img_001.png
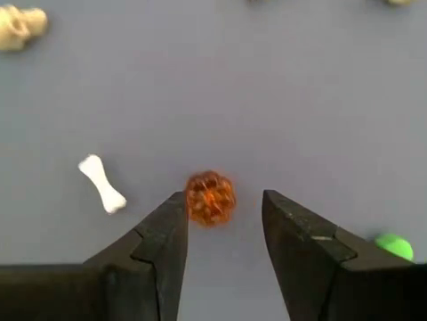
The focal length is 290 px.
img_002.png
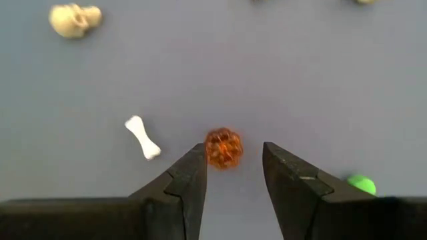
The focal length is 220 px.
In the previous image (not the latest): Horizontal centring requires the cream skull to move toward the right.
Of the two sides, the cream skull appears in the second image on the left.
